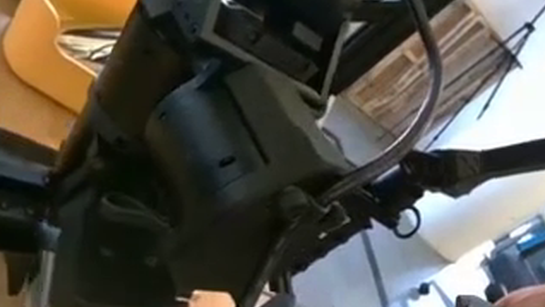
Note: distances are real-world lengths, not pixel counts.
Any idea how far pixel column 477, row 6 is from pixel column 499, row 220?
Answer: 4.3 feet
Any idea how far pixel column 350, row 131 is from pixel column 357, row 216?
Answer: 9.0 feet
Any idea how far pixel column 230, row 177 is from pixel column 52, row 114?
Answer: 1.1 feet
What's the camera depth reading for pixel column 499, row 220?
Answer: 10.9 feet
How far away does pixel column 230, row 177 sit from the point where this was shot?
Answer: 0.6 feet
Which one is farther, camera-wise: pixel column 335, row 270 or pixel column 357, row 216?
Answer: Pixel column 335, row 270
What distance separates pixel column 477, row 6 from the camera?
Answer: 11.0 feet
